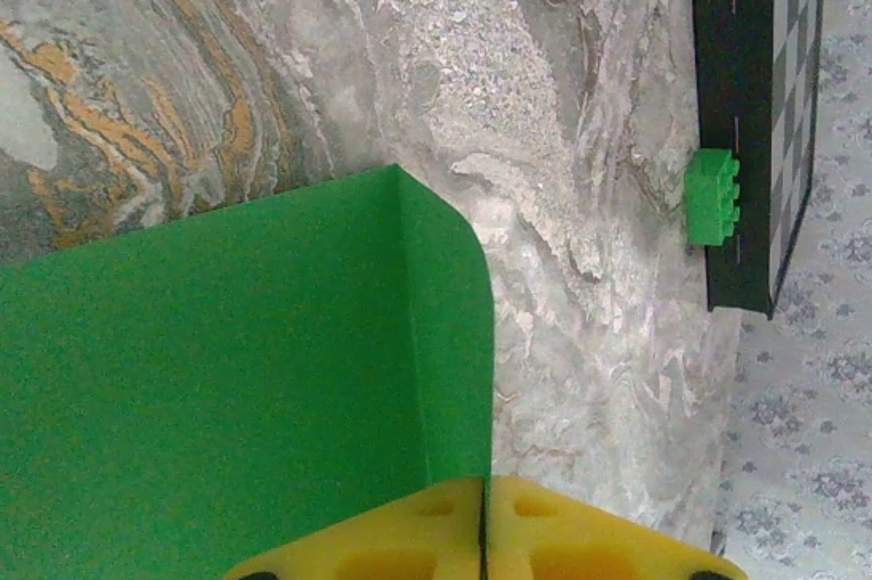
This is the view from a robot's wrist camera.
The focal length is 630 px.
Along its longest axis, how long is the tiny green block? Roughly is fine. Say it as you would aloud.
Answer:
Six centimetres
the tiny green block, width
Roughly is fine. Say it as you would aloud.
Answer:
Three centimetres
